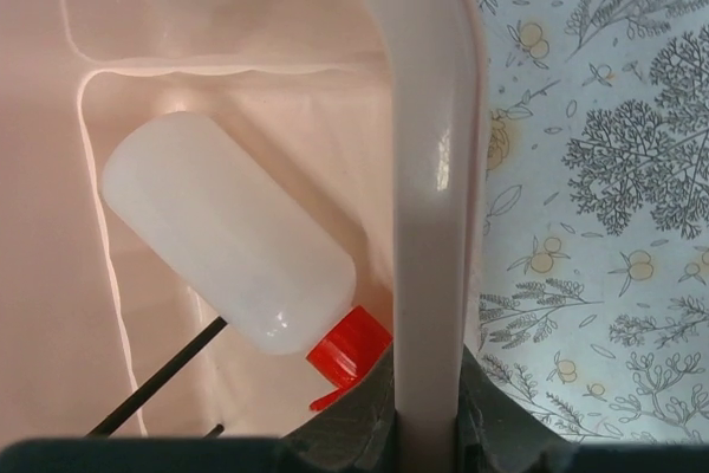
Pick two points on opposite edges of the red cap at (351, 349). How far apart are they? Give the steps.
Actual size: about 3.2 cm
Endpoints: (324, 376), (378, 323)
Apparent size = sqrt((378 - 324)^2 + (376 - 323)^2) = 76 px
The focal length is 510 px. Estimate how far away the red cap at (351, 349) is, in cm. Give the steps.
Depth = focal length * actual size / apparent size = 510 * 3.2 / 76 = 21.5 cm
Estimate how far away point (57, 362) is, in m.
0.226
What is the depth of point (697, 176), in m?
0.225
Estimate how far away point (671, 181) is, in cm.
22.9
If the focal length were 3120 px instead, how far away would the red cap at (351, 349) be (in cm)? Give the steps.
Depth = focal length * actual size / apparent size = 3120 * 3.2 / 76 = 131.4 cm
